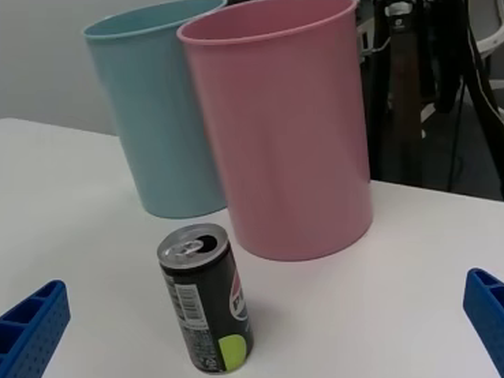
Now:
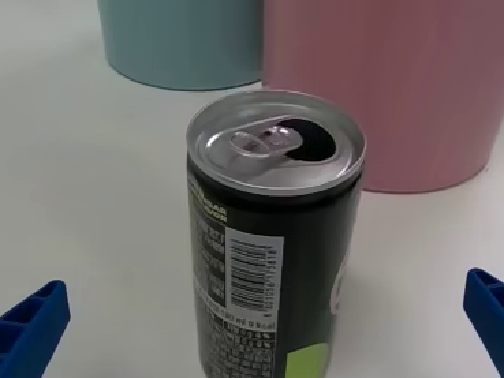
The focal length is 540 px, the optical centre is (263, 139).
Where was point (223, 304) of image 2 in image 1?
[184, 319]
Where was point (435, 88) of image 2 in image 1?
[302, 199]
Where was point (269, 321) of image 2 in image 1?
[204, 323]
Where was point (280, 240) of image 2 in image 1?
[194, 285]
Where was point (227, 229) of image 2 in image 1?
[175, 285]
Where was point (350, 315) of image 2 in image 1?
[268, 327]
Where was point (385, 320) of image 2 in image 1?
[286, 327]
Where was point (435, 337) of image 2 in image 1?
[310, 331]
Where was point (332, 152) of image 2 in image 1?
[215, 245]
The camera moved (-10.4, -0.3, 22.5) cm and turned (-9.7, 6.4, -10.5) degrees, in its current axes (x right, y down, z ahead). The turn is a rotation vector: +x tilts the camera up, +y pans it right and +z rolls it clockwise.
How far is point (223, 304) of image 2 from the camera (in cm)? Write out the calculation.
Same point in image 1: (184, 319)
Lens distortion: small
Without the rotation = (184, 319) rotated by (9.7, -6.4, 10.5) degrees = (102, 203)
Shift in x = 102 - 223 = -121 px
Pixels from centre = 102 - 263 = -161 px
Depth = (focal length * move right - pixels from centre * move ahead) / shift = (540 * (-10.4) - (-161) * 22.5) / (-121) = (-5616 - (-3622.5)) / (-121) = -1993.5 / (-121) = 16.5 cm
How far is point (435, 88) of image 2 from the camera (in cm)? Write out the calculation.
Same point in image 1: (302, 199)
Lens distortion: small
Without the rotation = (302, 199) rotated by (9.7, -6.4, 10.5) degrees = (239, 108)
Shift in x = 239 - 435 = -196 px
Pixels from centre = 239 - 263 = -24 px
Depth = (focal length * move right - pixels from centre * move ahead) / shift = (540 * (-10.4) - (-24) * 22.5) / (-196) = (-5616 - (-540)) / (-196) = -5076 / (-196) = 25.9 cm
